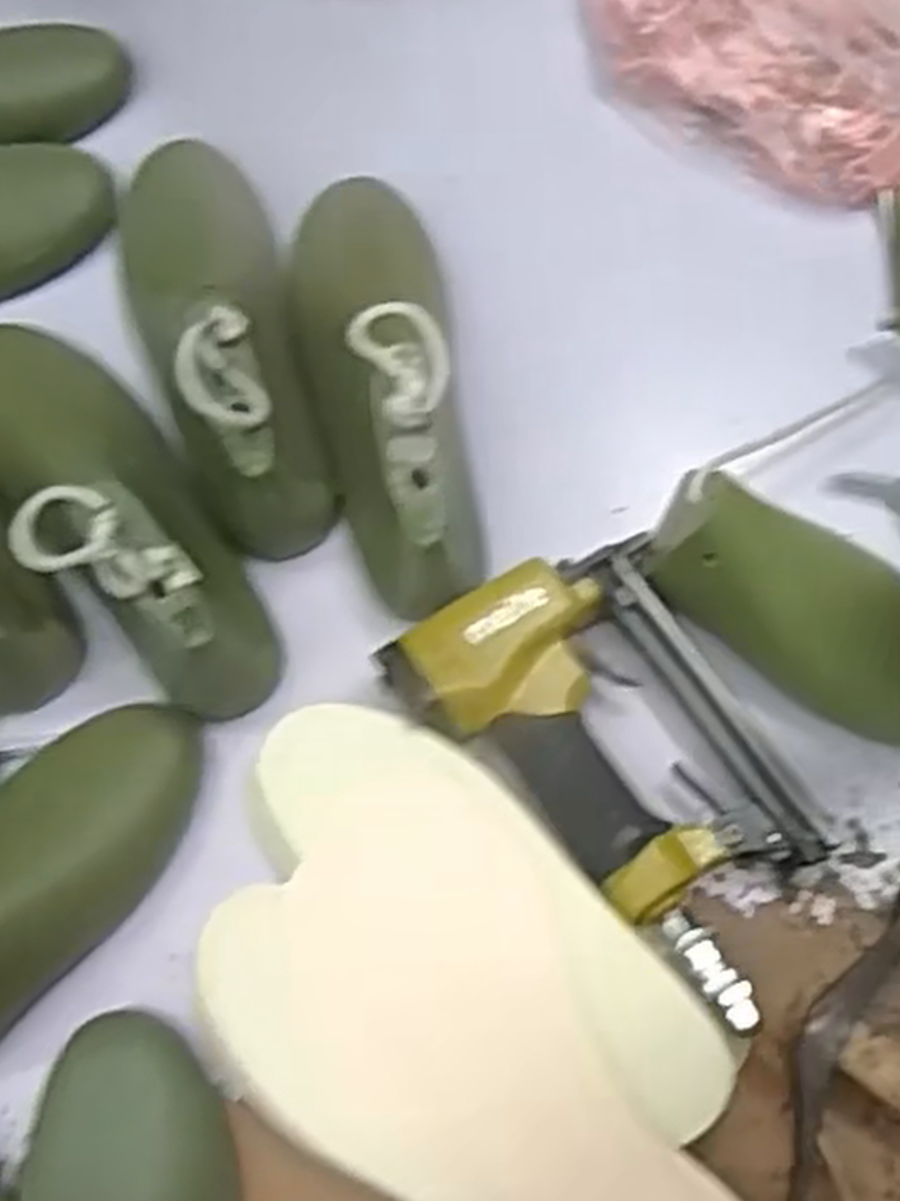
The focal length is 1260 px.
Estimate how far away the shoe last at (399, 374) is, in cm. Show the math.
Endpoints: (340, 181), (432, 613)
True size ~ 21.8 cm
Size in the image = sqrt((432 - 340)**2 + (613 - 181)**2) = 442 px
Distance = focal length * true size / size in the image = 1260 * 21.8 / 442 = 62.1 cm
